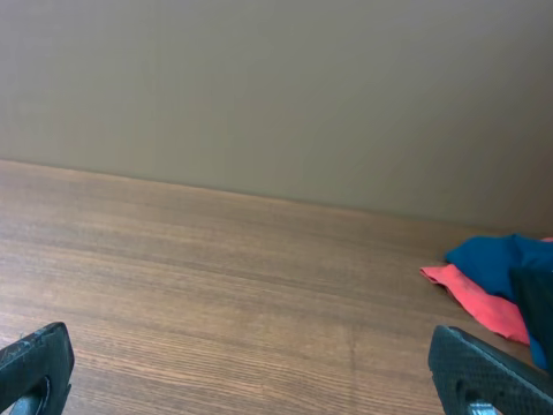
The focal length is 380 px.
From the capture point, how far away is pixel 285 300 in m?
0.40

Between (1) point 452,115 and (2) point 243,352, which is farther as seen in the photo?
(1) point 452,115

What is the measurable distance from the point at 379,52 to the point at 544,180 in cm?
32.1

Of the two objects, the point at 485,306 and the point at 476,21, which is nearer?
the point at 485,306

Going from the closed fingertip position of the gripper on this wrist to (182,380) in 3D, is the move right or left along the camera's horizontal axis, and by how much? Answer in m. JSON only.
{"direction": "left", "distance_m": 0.070}

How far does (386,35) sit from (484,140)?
212 millimetres

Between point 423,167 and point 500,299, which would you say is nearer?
point 500,299

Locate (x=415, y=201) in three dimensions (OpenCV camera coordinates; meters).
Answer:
(0.222, -0.010, 0.609)

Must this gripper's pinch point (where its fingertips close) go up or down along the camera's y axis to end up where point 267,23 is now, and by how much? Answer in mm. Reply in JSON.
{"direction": "up", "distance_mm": 284}

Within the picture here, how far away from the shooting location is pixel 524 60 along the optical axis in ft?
1.66

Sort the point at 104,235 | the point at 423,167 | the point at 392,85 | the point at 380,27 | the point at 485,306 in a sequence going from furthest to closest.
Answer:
the point at 423,167 → the point at 392,85 → the point at 380,27 → the point at 104,235 → the point at 485,306

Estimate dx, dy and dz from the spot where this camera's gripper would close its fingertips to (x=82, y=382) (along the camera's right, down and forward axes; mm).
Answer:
(-144, 99, 183)

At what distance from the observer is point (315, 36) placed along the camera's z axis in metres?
0.51

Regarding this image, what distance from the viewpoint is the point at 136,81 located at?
55.2 centimetres

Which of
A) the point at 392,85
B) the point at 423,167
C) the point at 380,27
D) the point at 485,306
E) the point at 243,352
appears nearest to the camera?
the point at 243,352

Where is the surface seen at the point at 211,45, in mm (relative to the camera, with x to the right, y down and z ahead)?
(-92, -228, 522)

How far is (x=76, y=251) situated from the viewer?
42.3cm

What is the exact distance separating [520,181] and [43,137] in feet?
2.51

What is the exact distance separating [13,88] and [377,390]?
0.66 meters

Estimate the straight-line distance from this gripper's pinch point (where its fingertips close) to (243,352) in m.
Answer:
0.25

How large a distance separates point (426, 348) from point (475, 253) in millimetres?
183

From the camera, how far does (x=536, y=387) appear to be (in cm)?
6.5

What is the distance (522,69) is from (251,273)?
1.473 ft

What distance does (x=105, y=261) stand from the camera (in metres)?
0.41

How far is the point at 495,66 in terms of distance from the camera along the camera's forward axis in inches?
20.09

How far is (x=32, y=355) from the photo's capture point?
0.247ft

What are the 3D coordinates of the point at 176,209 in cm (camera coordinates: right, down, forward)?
(-14.8, 0.3, 54.8)
